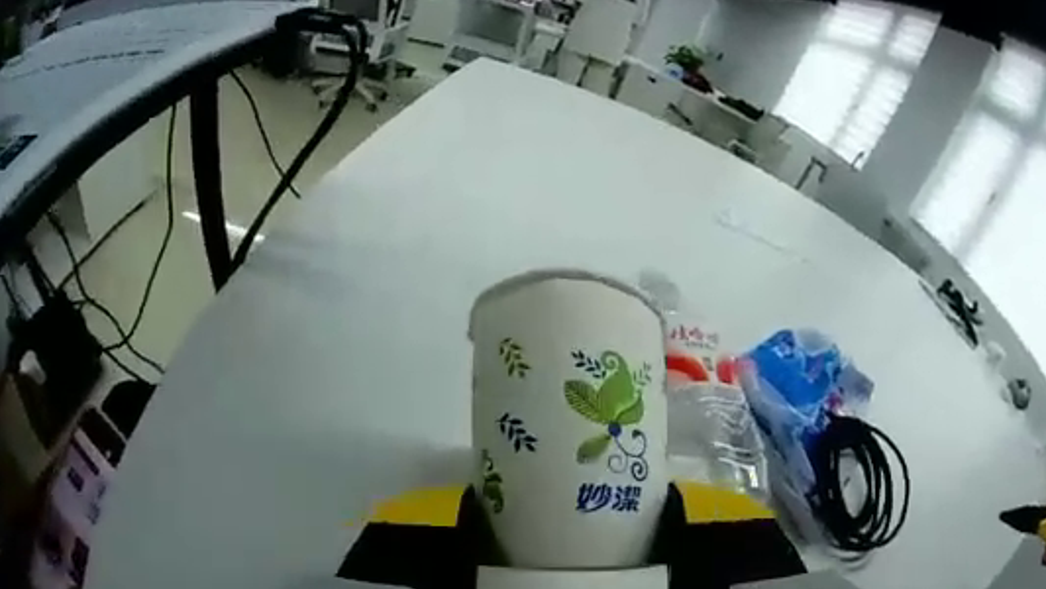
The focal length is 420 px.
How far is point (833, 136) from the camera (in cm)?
315.0
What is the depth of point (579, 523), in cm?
9.0
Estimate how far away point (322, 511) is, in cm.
13.4
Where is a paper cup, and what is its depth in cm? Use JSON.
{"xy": [568, 413], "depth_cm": 10.0}
